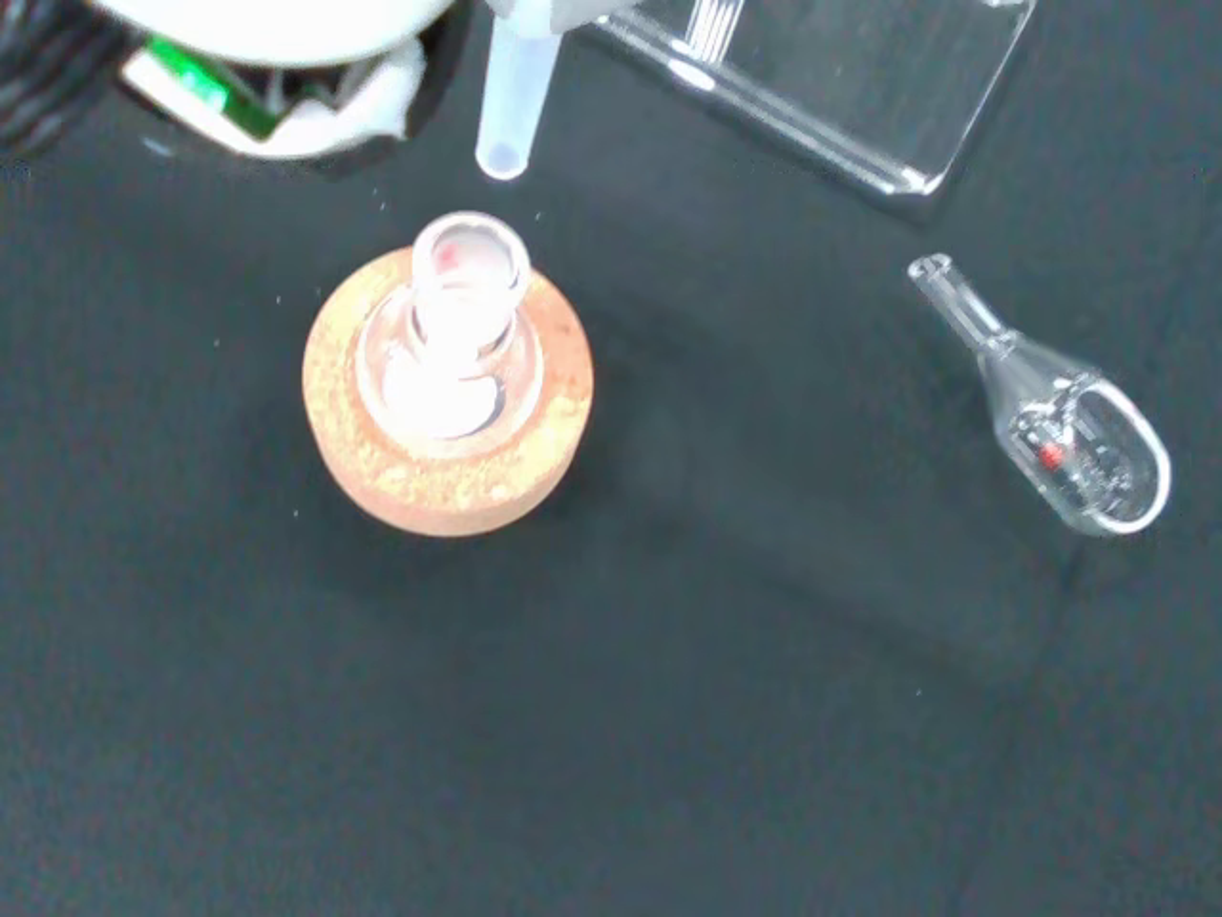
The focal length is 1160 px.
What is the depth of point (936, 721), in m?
0.344
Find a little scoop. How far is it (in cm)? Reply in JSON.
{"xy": [1072, 430], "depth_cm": 36.3}
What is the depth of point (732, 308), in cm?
37.2
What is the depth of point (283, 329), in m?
0.345
